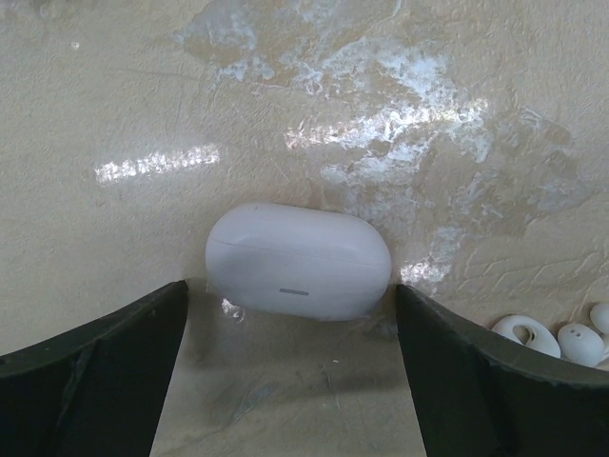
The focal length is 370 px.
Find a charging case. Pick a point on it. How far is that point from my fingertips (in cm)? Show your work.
Where the fingertips would meet: pixel (290, 292), depth: about 14.8 cm
Charging case: pixel (276, 257), depth: about 12.6 cm
Ahead = object depth - fingertip depth = 12.6 - 14.8 = -2.2 cm
Right of the fingertips: about -0.3 cm
Down from the fingertips: about -1.6 cm
Distance = sqrt(ahead^2 + right^2 + down^2) = sqrt((-2.2)^2 + (-0.3)^2 + (-1.6)^2) = 2.7 cm
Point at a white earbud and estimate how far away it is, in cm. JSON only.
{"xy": [542, 340], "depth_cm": 14.7}
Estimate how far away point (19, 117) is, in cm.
14.3
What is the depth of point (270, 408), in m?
0.158
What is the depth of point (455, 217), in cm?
14.8
